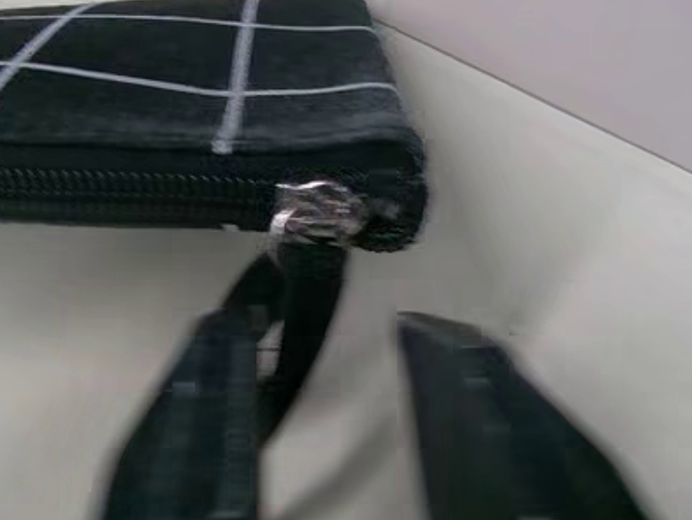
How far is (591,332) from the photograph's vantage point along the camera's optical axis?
0.161 metres

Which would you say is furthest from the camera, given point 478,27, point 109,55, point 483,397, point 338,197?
point 478,27

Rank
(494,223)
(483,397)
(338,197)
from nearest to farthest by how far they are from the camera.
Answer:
(483,397) < (338,197) < (494,223)

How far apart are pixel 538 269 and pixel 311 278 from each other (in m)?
0.083

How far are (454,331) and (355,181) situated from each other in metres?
0.025

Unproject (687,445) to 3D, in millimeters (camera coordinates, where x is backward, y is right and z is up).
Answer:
(-147, 68, -37)

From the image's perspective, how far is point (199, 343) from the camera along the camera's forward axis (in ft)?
0.297

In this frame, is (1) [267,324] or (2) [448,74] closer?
(1) [267,324]

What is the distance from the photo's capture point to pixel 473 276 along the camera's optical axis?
0.166 m

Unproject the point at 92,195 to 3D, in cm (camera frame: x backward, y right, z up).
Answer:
(-10.2, -3.8, 1.0)

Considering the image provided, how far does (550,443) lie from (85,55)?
0.116m

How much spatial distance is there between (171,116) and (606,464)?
0.258ft

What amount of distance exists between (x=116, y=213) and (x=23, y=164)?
0.61 inches

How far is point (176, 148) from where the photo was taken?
9.9 cm

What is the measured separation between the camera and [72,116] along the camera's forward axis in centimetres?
10.9

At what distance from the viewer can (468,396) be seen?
0.079m

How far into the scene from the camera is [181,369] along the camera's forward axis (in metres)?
0.083

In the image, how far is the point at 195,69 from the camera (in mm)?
131

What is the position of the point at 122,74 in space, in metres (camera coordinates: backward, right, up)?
(-0.128, -0.043, 0.035)

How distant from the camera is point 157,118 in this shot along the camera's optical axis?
0.109 m

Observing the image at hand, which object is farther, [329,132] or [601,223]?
[601,223]

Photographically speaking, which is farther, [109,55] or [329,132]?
[109,55]

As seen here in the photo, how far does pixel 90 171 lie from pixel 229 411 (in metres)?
0.048
